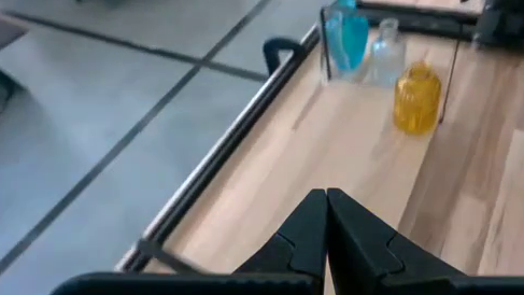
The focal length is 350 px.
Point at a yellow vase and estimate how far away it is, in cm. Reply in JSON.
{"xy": [418, 86], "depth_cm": 45.5}
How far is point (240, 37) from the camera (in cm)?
250.4
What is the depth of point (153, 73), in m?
2.406
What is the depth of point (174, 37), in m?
2.672
